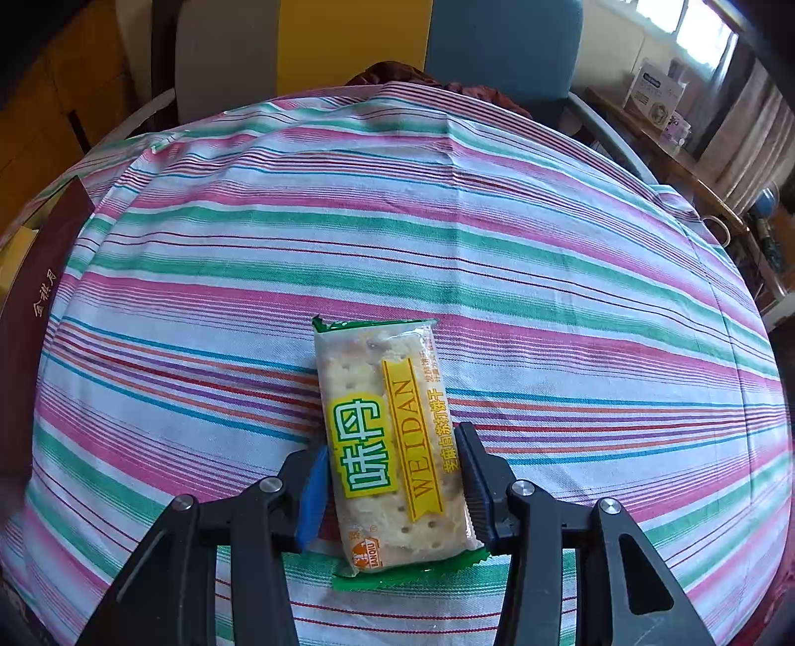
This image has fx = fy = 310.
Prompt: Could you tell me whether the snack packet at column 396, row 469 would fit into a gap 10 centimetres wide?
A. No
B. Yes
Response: B

